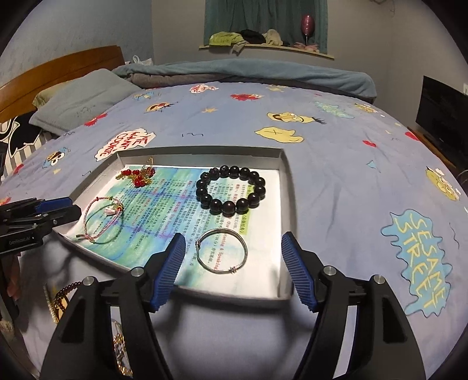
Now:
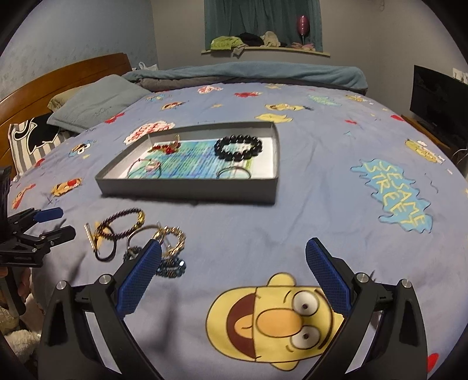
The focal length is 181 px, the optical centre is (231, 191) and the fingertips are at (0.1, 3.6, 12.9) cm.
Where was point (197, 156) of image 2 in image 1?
[173, 197]
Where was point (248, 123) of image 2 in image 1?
[247, 149]
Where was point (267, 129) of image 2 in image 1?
[273, 160]
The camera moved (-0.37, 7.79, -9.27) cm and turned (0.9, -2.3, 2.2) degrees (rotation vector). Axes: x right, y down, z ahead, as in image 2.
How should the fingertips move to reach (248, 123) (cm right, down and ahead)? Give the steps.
In image 1: (247, 149)
Lens distortion: too large to triangulate
Depth by eye ≈ 33.4 cm
Right of the camera ≈ 3.3 cm
Down from the camera ≈ -13.2 cm
From the fingertips = (right, down, depth) − fingertips = (3.3, -13.2, 33.4) − (0.1, 3.6, 12.9) = (3.2, -16.8, 20.5) cm
Between the fingers? no
